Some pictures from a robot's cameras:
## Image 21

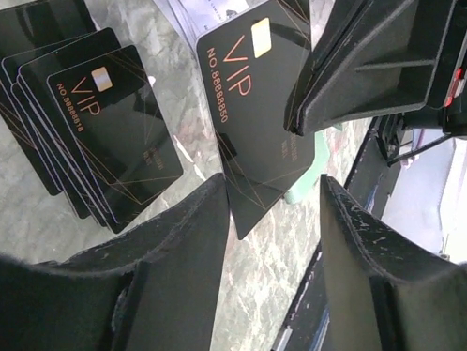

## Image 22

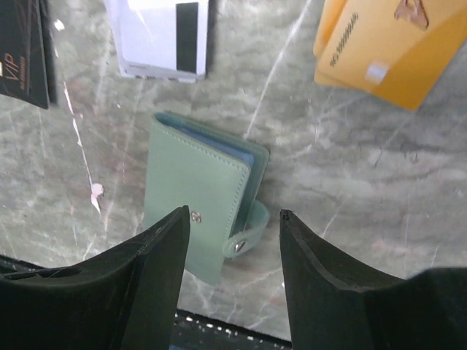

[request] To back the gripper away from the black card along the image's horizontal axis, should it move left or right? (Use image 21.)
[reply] right
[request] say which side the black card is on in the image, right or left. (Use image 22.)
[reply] left
